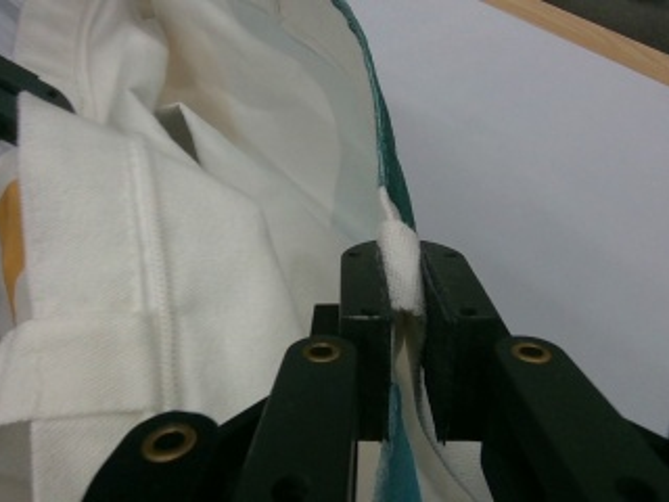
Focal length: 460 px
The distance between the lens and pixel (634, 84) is 0.376m.
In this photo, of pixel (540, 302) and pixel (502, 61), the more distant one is pixel (502, 61).
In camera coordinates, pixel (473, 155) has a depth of 0.335m.
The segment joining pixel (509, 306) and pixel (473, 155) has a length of 0.122m.
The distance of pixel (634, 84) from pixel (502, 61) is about 0.114m.
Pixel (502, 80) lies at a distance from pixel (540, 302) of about 0.207m.
